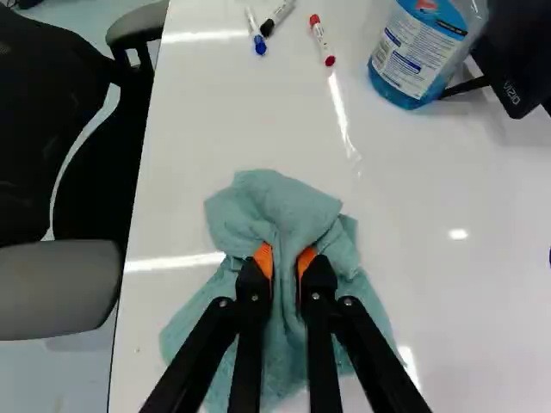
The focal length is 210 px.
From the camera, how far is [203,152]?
26.5cm

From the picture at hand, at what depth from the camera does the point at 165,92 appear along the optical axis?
30.5cm

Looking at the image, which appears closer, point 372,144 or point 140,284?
point 140,284

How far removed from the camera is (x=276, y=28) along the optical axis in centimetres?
36.1

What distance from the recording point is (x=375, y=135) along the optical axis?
10.88 inches

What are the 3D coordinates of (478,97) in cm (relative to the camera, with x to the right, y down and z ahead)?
(29.6, -17.9, 30.4)

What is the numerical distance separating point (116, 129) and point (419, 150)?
71.2 centimetres

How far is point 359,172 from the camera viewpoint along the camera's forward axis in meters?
0.26

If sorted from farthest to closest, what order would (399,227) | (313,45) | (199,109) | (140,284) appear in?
(313,45), (199,109), (399,227), (140,284)

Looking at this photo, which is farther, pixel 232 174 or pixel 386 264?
pixel 232 174

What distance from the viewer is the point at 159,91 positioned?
30.6cm

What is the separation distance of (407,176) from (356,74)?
0.19 m

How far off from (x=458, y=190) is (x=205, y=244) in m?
0.30

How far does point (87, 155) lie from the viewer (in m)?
0.53

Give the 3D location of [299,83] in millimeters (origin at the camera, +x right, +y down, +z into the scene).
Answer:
(23, -201, 312)

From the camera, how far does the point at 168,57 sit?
33.4 cm

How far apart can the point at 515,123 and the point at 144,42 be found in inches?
29.40

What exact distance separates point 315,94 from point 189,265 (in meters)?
0.29

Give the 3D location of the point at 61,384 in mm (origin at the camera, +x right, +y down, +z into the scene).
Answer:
(-926, 705, 802)

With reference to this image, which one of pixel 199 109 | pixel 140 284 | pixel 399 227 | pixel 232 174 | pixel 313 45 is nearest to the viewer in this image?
pixel 140 284

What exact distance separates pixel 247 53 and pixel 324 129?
19.7 cm

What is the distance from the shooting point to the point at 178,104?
0.972 ft

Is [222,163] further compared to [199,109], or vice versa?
[199,109]
